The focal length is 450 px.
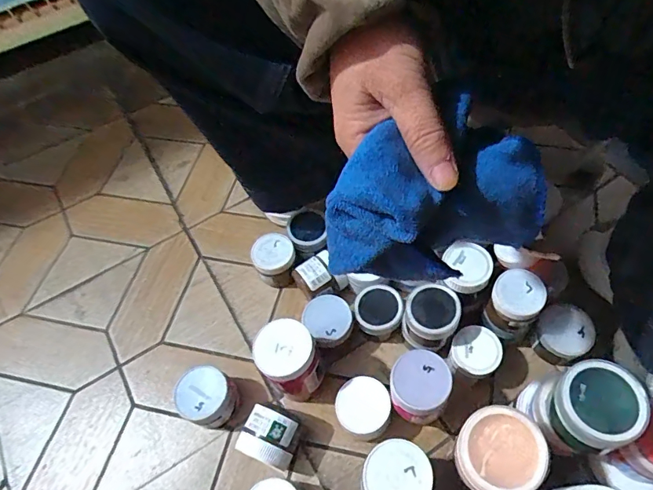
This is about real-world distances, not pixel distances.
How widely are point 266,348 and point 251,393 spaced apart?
4.49 inches

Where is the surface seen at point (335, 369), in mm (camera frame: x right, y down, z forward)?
(13, 154, 555)

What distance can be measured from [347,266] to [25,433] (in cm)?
53.2

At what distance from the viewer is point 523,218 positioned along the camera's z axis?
257 mm

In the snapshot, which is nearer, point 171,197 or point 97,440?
point 97,440

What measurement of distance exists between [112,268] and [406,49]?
578mm

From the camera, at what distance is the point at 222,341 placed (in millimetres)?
591

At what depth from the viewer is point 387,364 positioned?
55.1 centimetres

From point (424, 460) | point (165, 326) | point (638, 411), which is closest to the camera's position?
point (638, 411)

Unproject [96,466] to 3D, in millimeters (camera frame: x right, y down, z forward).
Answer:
(-258, 251, 535)

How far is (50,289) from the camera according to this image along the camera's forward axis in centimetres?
65.9

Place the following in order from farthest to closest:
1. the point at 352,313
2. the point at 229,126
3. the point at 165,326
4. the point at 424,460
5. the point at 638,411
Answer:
the point at 165,326 → the point at 352,313 → the point at 229,126 → the point at 424,460 → the point at 638,411

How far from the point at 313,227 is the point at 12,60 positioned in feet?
1.966

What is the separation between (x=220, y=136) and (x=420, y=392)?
32.7cm

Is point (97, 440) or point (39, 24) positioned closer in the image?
point (97, 440)

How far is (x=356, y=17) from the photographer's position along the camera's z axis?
21.2 cm

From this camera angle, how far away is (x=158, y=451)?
1.751ft

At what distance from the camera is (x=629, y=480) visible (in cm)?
36.1

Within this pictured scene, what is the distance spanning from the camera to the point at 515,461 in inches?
12.45

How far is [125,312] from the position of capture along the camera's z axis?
2.051 ft

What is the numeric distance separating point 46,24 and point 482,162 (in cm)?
82.6

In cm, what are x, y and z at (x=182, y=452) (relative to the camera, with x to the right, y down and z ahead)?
(-16.3, 23.8, 53.1)

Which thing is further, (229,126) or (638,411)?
(229,126)
